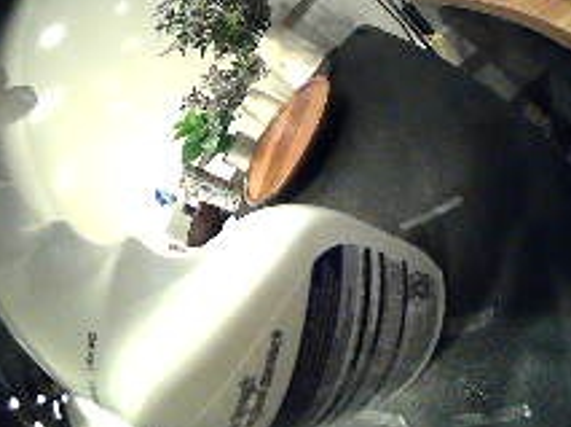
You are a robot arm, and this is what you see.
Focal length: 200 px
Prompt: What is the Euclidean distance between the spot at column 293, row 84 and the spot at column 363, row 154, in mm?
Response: Straight line: 287 mm.

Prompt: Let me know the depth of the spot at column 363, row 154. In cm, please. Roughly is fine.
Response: The camera is 21 cm from the spot at column 363, row 154.

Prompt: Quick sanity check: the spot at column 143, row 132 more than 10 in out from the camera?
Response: Yes

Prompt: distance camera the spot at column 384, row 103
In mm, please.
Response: Roughly 203 mm.

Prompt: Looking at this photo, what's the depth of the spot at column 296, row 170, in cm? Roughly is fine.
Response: About 26 cm.

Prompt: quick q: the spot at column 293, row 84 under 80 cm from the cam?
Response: Yes

